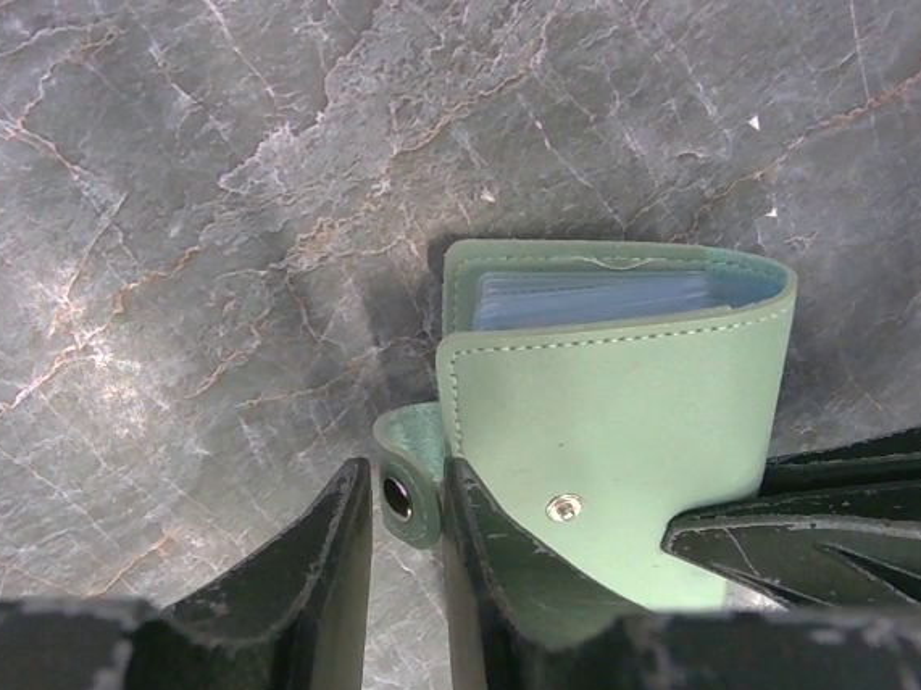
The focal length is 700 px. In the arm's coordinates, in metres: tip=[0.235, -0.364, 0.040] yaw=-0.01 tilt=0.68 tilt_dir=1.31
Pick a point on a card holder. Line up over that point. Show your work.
Card holder: pixel (615, 347)
Spot straight below the gripper: (401, 469)
Error right in the picture: about 0.042 m
Error up in the picture: about 0.028 m
Picture right, in the arm's axes = (cos(yaw), sin(yaw)) = (cos(-0.01), sin(-0.01)) = (1.000, -0.010)
Picture up, in the arm's axes = (-sin(yaw), cos(yaw)) = (0.010, 1.000)
Move = error right * picture right + error up * picture up = 0.042 * (1.000, -0.010) + 0.028 * (0.010, 1.000) = (0.042, 0.028) m
Target = tip + move = (0.235, -0.364) + (0.042, 0.028) = (0.277, -0.336) m
Length of the move = sqrt(0.042^2 + 0.028^2) = 0.050 m
Lined up already (within 0.02 m)? 0.050 >= 0.02, so no
